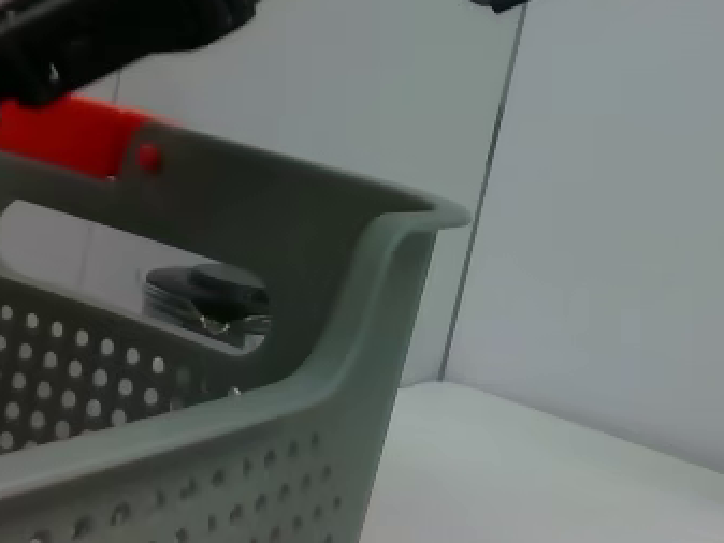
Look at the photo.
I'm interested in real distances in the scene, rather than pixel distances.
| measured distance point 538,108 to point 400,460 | 28.8 cm |
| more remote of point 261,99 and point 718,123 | point 718,123 |
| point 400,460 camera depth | 75.1 cm |
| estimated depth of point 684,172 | 86.2 cm |
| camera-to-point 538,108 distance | 90.4 cm |
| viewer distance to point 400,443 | 78.3 cm |
